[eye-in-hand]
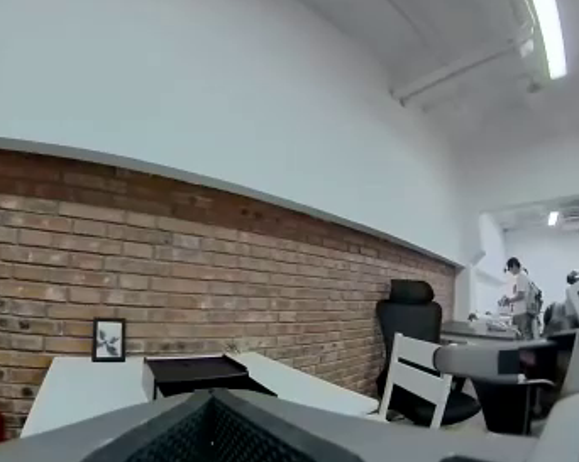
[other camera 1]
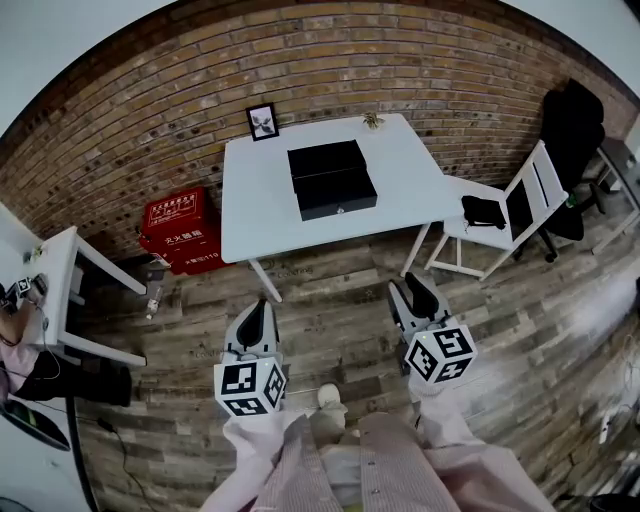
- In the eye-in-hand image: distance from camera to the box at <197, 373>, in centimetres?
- 51.4cm
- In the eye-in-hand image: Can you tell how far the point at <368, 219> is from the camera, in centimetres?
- 154.2cm
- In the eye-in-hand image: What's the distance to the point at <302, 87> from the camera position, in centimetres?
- 134.9cm
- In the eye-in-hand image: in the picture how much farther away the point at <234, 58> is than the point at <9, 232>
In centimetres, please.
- 58.2cm
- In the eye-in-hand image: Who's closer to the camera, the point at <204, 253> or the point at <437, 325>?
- the point at <204, 253>
